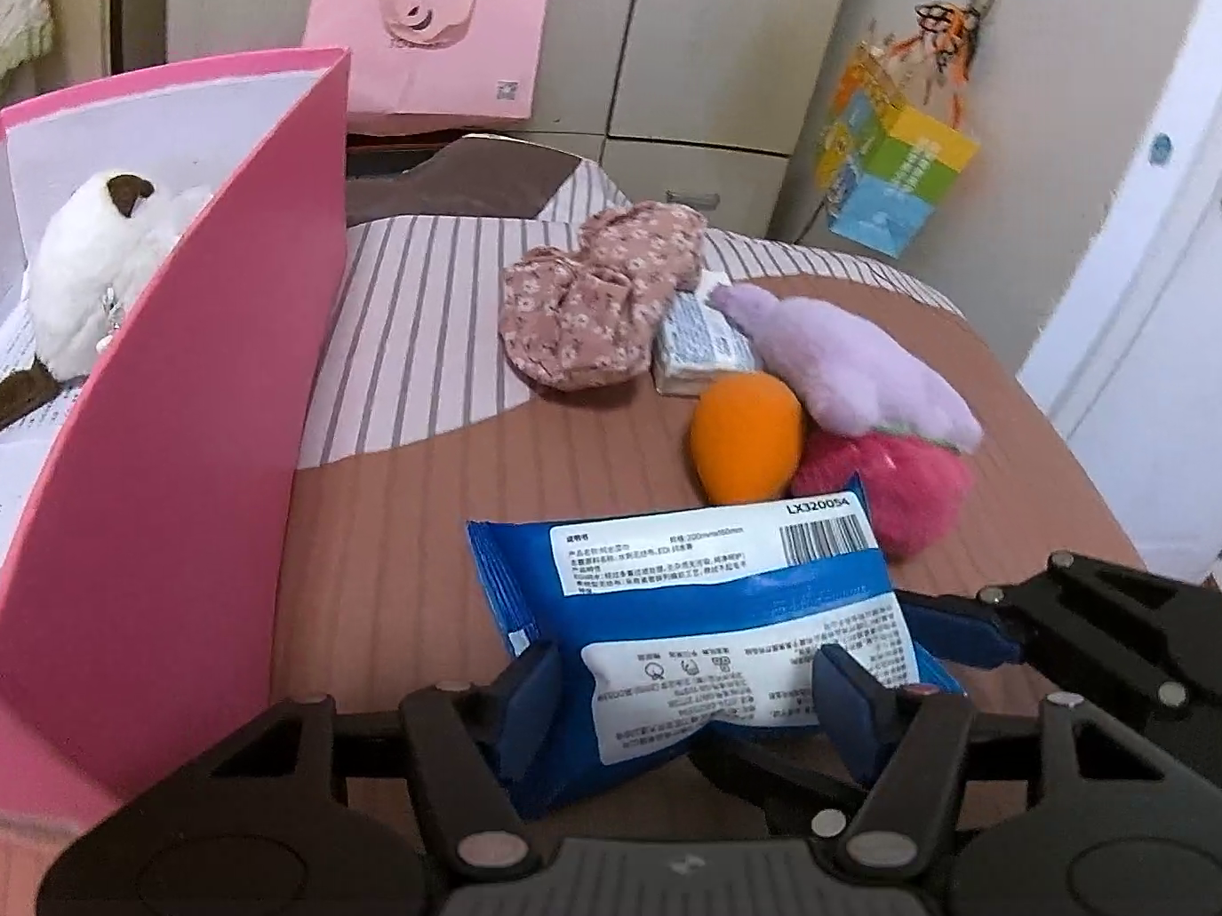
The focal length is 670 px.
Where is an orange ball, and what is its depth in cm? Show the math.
Location: (747, 440)
Endpoints: (688, 442), (803, 434)
Size in the image = sqrt((803 - 688)^2 + (442 - 434)^2) = 115 px
True size ≈ 3.9 cm
Distance = focal length * true size / size in the image = 670 * 3.9 / 115 = 22.7 cm
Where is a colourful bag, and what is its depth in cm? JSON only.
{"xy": [898, 169], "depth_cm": 66.8}
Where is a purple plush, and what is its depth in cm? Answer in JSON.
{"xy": [854, 373], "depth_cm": 21.0}
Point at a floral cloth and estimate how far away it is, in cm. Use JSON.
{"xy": [596, 311], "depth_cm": 22.4}
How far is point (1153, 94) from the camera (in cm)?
41.8
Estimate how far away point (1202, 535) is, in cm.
103.0
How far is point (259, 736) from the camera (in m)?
0.074
